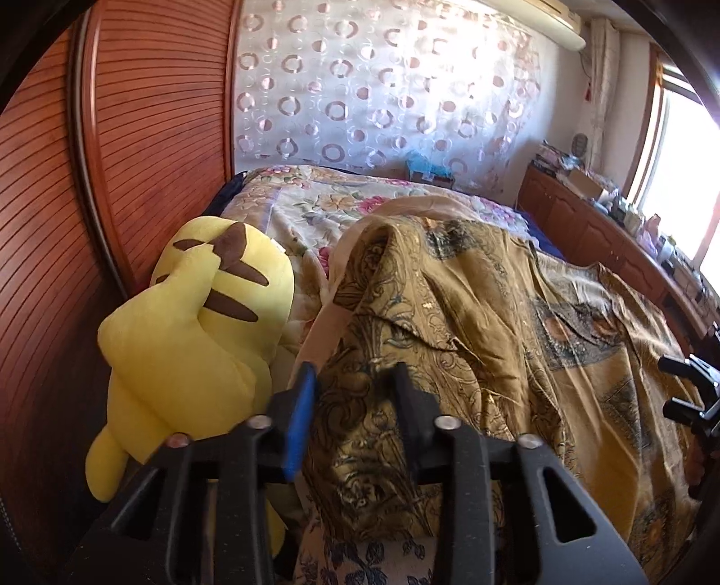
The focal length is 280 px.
> how far is it the shirt @ x=473, y=324 to the plush @ x=198, y=324
Tell me briefly.
About 25.7 cm apart.
> Along the viewing direction, how far away is the shirt @ x=473, y=324? Tell me briefly.
14.9 cm from the camera.
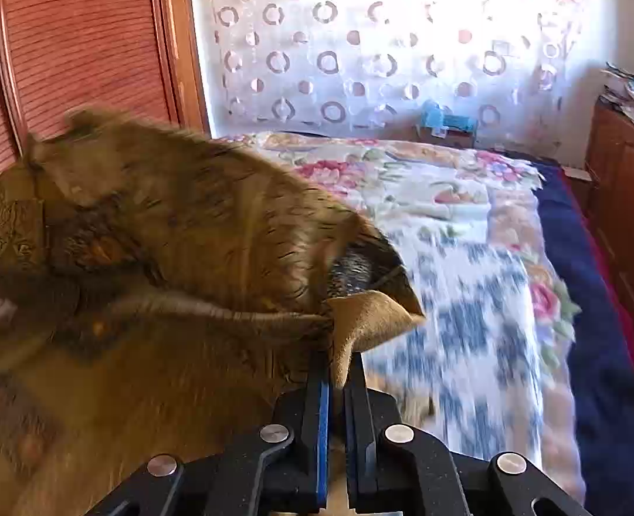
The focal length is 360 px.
> how far is it the spot at pixel x=298, y=336 to the bed @ x=454, y=200
Tell me briefly.
About 97.3 cm apart.
> Along the viewing direction, how far away is the spot at pixel x=483, y=135? Tell me briefly.
192.4 cm from the camera.
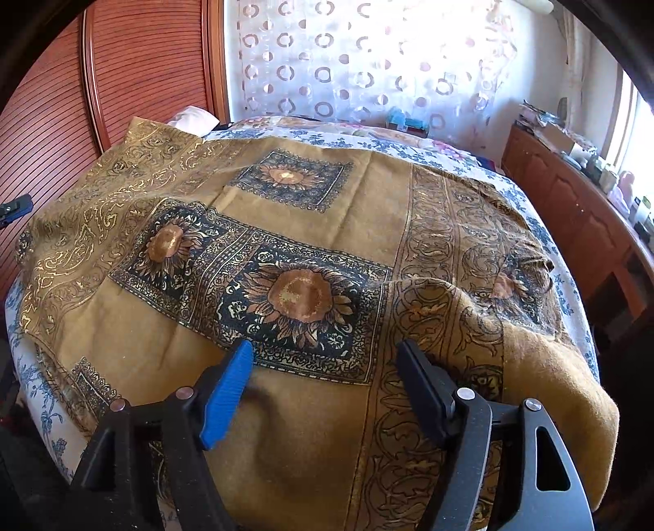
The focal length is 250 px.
> how far is it the spot at pixel x=493, y=96 to the scarf @ x=286, y=229
Tell me briefly.
About 221.2 cm apart.
> Along the viewing direction, how far away is the scarf @ x=286, y=229? Tell me briefly.
17.8 cm from the camera.
